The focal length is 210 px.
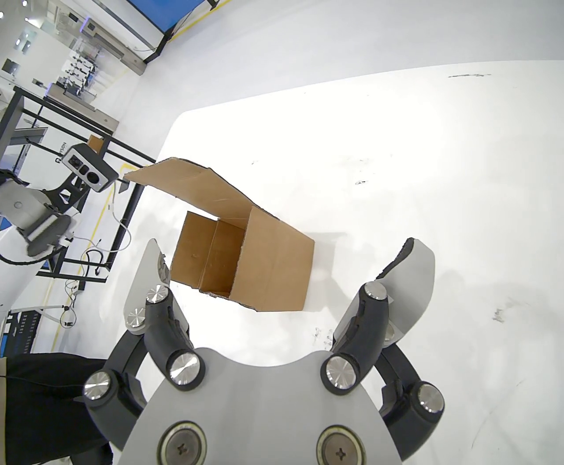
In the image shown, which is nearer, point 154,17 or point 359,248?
point 359,248

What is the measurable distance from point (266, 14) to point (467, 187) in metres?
2.335

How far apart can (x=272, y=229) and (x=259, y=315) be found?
141 millimetres

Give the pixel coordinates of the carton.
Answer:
[273,269]

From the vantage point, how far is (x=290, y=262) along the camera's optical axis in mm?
208

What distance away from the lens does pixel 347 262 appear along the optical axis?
21.8 centimetres

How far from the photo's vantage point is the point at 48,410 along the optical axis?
0.594 metres

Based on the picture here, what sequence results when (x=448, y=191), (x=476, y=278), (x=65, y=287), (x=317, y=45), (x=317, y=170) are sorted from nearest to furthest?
(x=476, y=278), (x=448, y=191), (x=317, y=170), (x=317, y=45), (x=65, y=287)

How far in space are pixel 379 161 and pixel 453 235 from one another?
103 mm

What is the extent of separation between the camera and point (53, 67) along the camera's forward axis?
3.343m

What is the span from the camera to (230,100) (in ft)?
5.260

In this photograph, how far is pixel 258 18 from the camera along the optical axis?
1.723 metres

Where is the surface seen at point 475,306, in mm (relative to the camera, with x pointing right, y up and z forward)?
(161, -59, 148)

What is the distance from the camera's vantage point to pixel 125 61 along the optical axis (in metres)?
3.270

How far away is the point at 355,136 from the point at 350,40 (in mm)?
1299

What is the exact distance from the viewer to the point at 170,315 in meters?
0.077

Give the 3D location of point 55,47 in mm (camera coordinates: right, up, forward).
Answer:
(-3611, 3152, 3266)

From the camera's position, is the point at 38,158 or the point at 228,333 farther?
the point at 38,158
